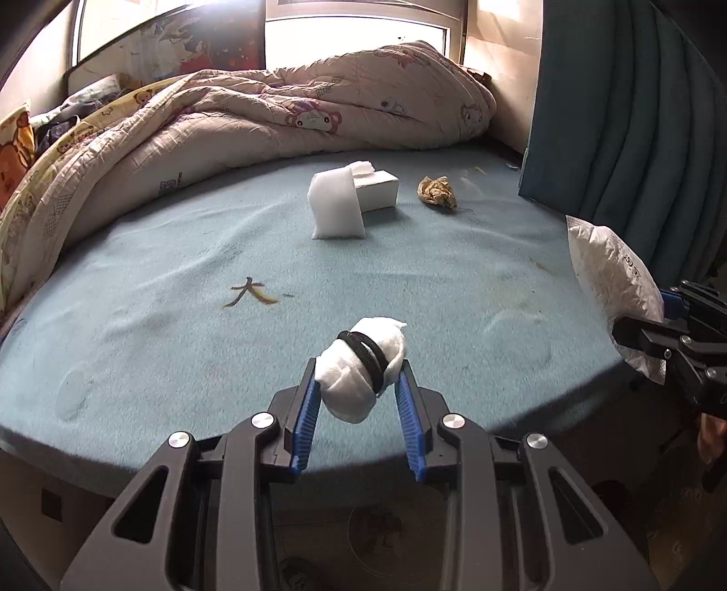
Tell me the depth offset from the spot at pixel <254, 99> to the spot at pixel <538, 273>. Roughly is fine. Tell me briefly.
My estimate is -152 millimeters.

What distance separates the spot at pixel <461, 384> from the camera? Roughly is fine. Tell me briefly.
163 millimeters.

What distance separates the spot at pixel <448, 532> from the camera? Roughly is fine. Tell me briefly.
46 millimeters, roughly.

